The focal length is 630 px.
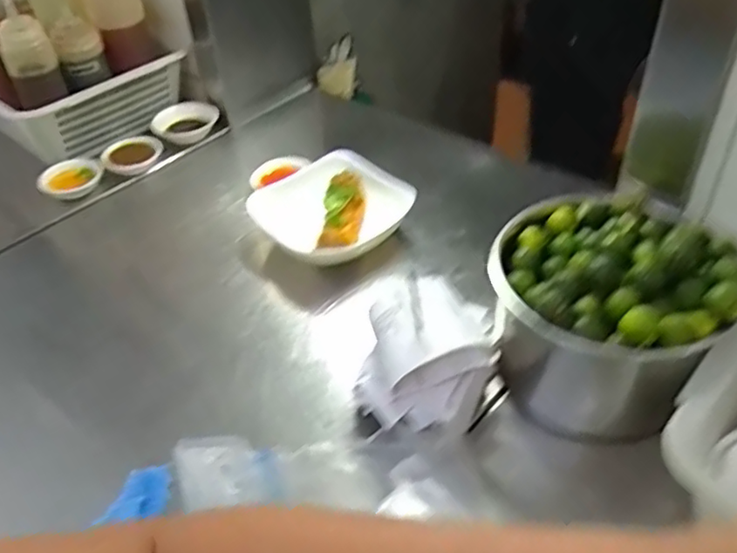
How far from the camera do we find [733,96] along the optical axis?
1.509 ft

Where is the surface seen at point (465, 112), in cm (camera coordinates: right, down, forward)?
(26.6, -45.0, 174.5)

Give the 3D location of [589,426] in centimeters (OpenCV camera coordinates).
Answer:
(17.6, 12.0, 50.9)

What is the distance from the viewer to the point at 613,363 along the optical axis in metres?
0.479

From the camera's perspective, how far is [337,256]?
641 mm

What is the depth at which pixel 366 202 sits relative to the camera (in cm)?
72.3

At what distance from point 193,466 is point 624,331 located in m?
0.301

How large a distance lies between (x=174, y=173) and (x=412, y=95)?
83.1 centimetres

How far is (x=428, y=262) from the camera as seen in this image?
2.228 feet

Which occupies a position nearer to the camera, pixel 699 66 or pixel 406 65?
pixel 699 66

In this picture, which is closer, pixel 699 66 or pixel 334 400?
pixel 699 66

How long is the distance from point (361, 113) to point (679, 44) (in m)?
0.650

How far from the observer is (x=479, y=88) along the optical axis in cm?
173.9

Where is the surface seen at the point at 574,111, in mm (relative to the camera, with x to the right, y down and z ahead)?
(467, -375, 1446)

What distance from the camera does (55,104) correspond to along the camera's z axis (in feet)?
2.567

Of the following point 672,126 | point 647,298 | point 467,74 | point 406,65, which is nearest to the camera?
point 647,298

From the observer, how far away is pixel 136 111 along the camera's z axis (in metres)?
0.889

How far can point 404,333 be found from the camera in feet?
1.587

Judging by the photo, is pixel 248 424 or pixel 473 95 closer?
pixel 248 424

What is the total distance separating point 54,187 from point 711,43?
725 mm

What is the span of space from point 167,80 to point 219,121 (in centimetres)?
9.5

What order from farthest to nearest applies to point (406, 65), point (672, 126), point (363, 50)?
point (406, 65) > point (363, 50) > point (672, 126)
